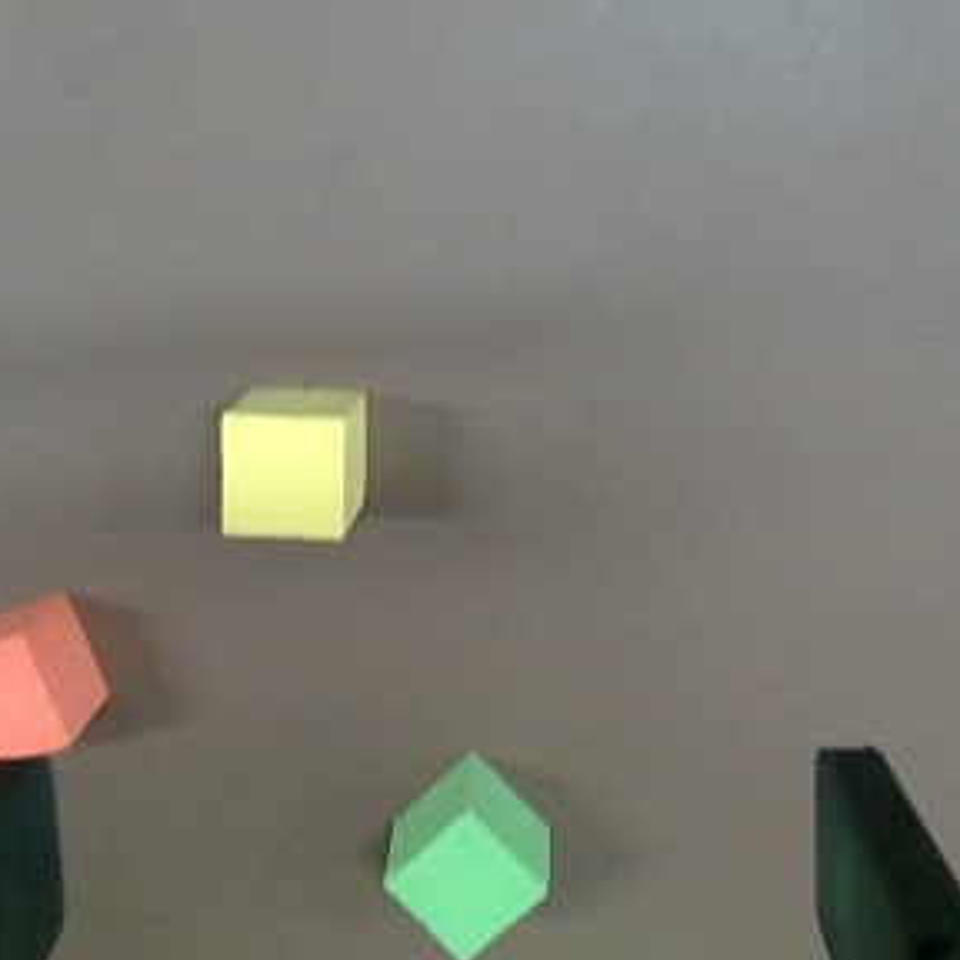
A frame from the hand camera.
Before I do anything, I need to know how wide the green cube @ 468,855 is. around 8.2 centimetres
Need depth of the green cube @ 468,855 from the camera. around 64.2 centimetres
